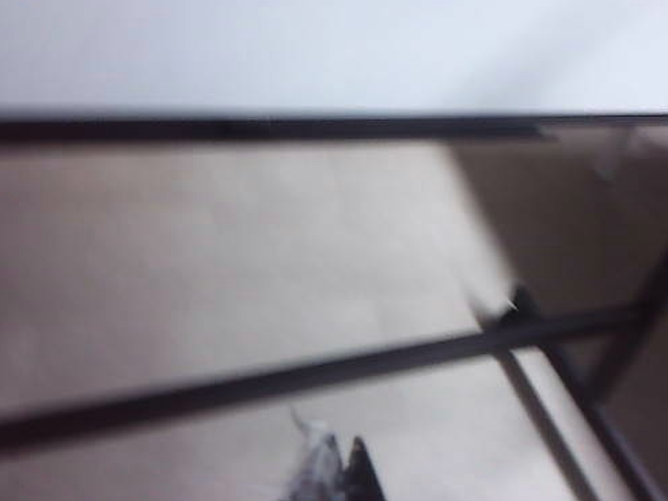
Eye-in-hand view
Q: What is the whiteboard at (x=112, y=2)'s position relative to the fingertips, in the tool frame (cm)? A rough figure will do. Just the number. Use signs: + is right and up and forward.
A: -18, 0, 36
